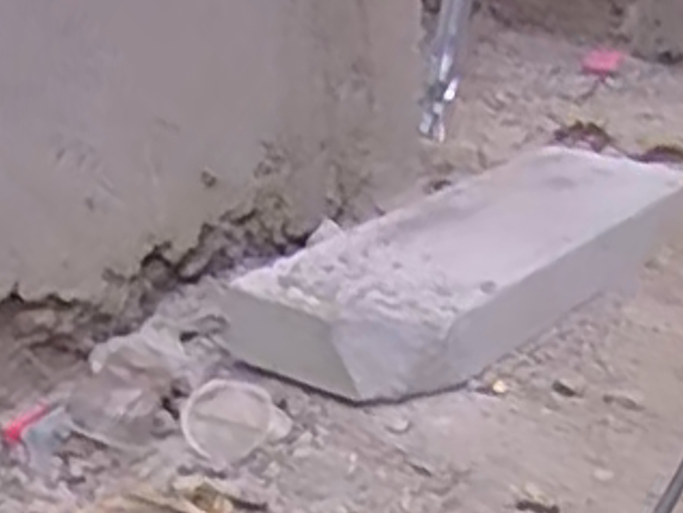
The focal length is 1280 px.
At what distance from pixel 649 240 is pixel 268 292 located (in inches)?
18.24

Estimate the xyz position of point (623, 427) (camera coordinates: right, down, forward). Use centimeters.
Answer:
(23.0, 14.0, 102.5)

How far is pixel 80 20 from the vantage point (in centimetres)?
96.0

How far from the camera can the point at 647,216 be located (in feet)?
4.45

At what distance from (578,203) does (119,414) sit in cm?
57.5

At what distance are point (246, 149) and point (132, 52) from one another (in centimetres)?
20.1

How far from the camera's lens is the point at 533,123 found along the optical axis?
1.90 m

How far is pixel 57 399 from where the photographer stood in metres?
1.08

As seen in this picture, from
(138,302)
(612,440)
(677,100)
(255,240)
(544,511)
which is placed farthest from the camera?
(677,100)

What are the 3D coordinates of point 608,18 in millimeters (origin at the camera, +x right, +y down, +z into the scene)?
(450, -402, 2128)

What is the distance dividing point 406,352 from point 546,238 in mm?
243

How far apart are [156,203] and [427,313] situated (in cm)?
24.5

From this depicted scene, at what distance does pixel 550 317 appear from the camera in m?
1.21

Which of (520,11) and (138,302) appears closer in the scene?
(138,302)

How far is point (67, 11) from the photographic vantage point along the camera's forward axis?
3.118ft

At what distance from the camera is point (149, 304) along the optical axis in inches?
44.90

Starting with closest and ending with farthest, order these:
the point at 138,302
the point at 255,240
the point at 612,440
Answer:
the point at 612,440, the point at 138,302, the point at 255,240

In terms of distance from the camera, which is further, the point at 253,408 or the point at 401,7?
the point at 401,7

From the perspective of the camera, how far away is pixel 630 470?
3.184ft

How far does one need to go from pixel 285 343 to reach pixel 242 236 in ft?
0.58

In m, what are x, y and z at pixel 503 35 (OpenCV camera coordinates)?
(0.274, -0.375, 2.159)

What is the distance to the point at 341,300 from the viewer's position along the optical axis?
3.573 feet

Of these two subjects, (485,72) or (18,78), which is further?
(485,72)
